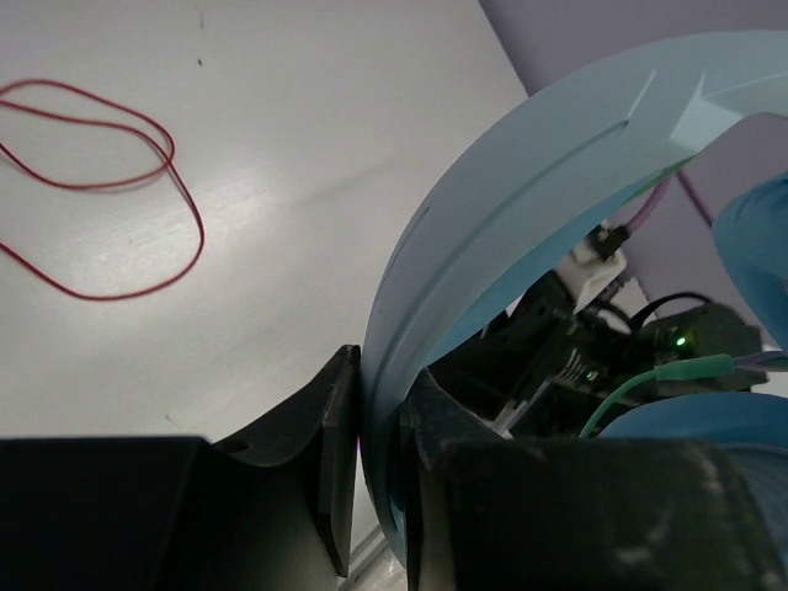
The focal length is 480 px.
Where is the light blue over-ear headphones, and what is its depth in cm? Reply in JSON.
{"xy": [600, 134], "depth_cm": 8.2}
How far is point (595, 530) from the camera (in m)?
0.030
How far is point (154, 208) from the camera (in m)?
0.415
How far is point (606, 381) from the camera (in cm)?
36.2
